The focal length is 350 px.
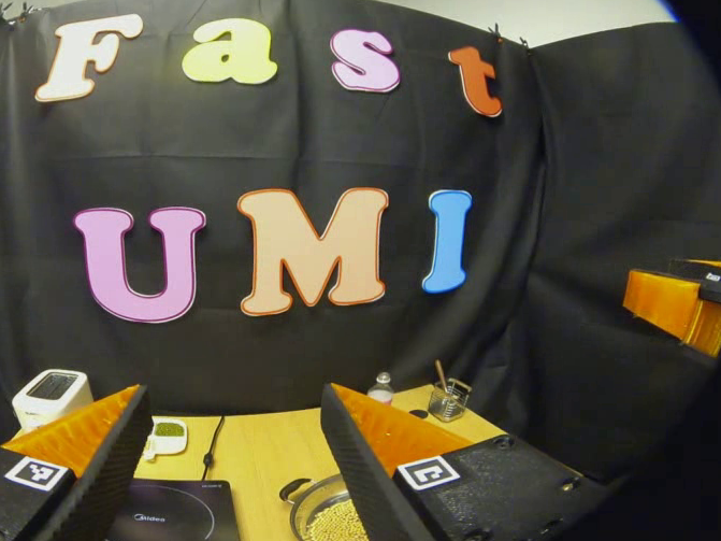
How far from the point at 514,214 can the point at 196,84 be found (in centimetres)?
90.6

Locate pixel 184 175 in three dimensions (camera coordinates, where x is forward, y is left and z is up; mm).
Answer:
(593, 344, 216)

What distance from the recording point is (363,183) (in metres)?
0.754

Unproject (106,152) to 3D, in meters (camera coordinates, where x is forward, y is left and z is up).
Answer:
(0.520, 0.503, 0.278)

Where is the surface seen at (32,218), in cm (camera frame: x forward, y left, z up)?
(47.4, 68.4, 11.3)

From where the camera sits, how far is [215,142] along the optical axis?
61.1 cm

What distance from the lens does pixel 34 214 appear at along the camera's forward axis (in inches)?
18.72

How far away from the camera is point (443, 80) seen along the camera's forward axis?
847 mm

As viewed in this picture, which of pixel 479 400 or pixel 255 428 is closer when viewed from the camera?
pixel 255 428

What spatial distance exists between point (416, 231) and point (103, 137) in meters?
0.758

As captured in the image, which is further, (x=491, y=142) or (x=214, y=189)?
(x=491, y=142)

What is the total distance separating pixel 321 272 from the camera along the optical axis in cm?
72.8

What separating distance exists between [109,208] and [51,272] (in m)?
0.220

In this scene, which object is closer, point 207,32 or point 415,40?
point 207,32

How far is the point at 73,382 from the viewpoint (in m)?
0.473

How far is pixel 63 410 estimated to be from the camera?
388 millimetres

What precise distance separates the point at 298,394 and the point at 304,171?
22.81 inches

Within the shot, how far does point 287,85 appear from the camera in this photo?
25.85 inches

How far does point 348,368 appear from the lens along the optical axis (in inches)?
31.91

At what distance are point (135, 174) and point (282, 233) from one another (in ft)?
1.105

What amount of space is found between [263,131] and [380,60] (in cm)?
41.3
